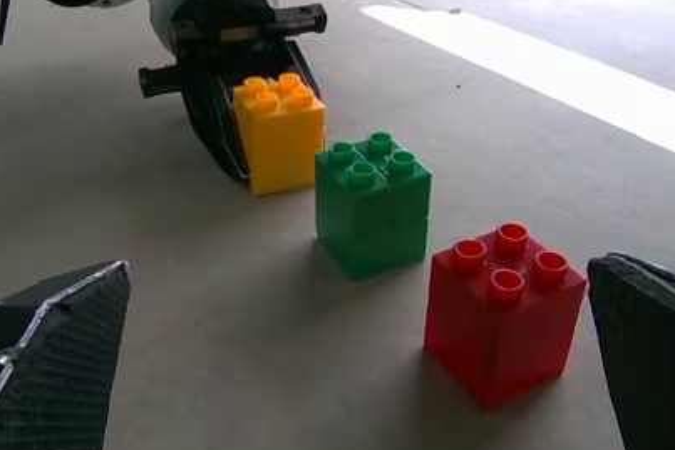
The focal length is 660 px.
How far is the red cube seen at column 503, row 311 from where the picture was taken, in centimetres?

Estimated at 17.1 centimetres.

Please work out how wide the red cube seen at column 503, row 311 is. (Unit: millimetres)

The red cube seen at column 503, row 311: about 49 millimetres.

